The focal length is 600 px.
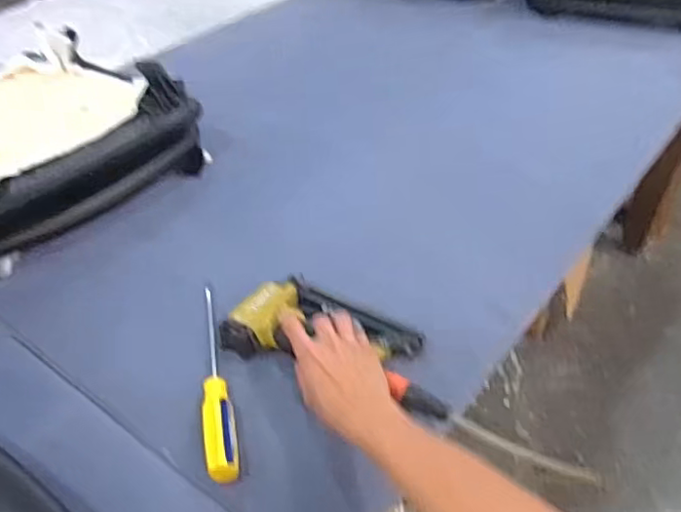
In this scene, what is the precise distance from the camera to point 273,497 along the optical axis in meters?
0.550

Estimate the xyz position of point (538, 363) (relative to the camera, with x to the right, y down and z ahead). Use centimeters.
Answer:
(57.4, 32.2, 184.5)

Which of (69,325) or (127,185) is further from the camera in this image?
(127,185)

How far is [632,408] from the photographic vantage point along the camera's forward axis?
5.595 feet

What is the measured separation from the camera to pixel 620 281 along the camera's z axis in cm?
211.9

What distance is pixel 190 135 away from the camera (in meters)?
1.010

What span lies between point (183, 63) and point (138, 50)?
2.694 ft

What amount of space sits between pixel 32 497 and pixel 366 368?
0.328 m

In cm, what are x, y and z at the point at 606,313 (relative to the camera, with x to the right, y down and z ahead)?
(85.1, 19.4, 207.4)

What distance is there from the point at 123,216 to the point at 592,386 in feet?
4.646

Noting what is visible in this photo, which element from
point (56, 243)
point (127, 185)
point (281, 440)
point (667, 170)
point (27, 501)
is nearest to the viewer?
point (27, 501)

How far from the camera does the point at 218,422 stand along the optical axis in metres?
0.570

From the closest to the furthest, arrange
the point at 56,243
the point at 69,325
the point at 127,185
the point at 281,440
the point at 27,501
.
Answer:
1. the point at 27,501
2. the point at 281,440
3. the point at 69,325
4. the point at 56,243
5. the point at 127,185

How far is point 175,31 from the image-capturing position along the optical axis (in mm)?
2258

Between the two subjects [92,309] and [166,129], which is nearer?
[92,309]

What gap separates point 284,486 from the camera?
0.558 metres

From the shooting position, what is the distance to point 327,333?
630 millimetres

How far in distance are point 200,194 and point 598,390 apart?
131.7 cm

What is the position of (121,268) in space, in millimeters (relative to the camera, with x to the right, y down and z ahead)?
(-327, 19, 855)

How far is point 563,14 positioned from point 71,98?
1288mm

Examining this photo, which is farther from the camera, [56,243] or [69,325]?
[56,243]

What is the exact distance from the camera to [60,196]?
2.766 ft

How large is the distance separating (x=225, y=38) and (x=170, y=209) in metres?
0.799
